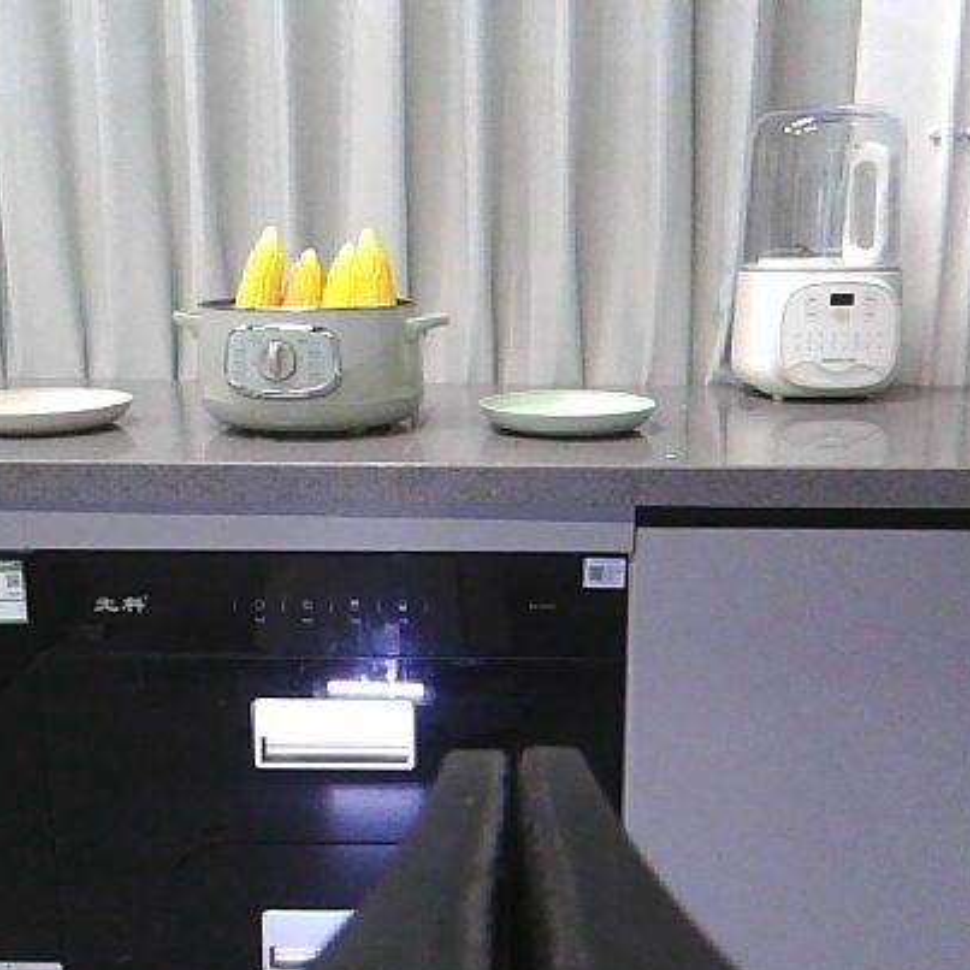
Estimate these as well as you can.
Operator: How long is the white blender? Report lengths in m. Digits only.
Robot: 0.36
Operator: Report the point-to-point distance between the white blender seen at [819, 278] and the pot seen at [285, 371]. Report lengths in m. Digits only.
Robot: 0.69
